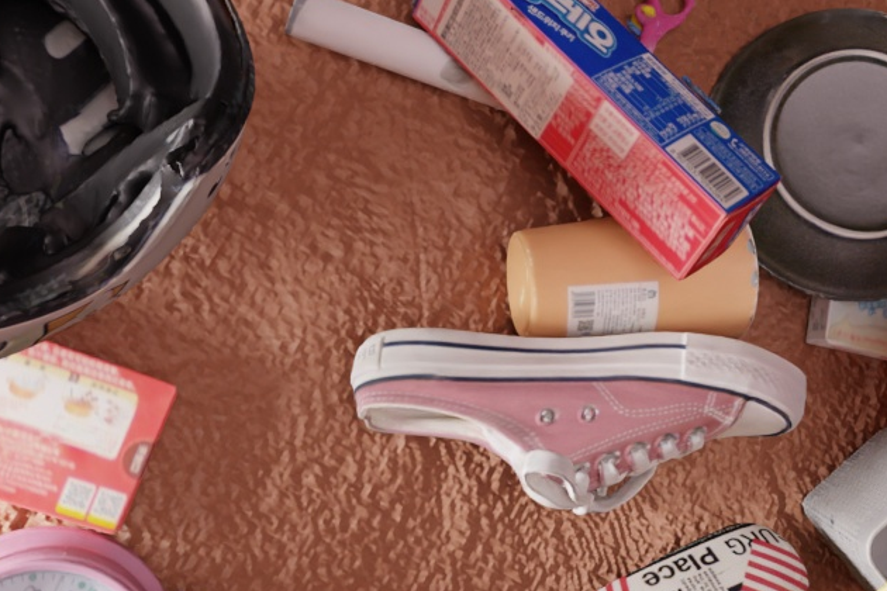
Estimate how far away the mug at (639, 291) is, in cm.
69.9
